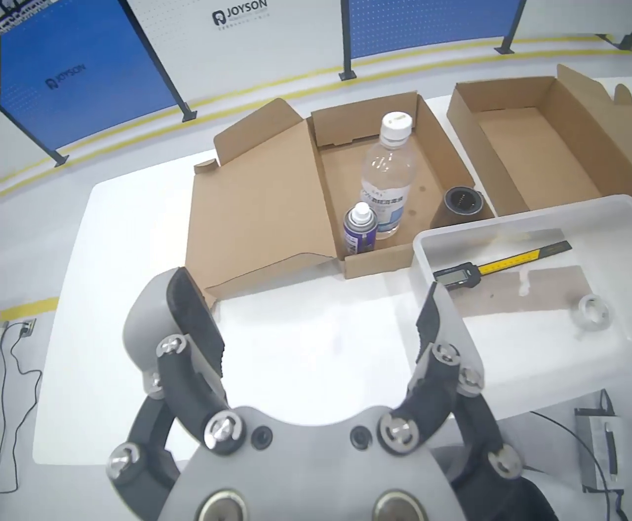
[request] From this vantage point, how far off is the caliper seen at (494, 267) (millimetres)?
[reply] 333 millimetres or so.
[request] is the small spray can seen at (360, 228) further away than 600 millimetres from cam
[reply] no
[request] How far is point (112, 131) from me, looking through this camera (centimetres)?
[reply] It's 216.9 centimetres away.
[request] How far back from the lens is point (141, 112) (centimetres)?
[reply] It's about 208.0 centimetres away.
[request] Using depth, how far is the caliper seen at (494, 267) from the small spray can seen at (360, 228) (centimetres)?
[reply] My estimate is 21.4 centimetres.
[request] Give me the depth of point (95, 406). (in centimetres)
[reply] Estimated at 34.7 centimetres.
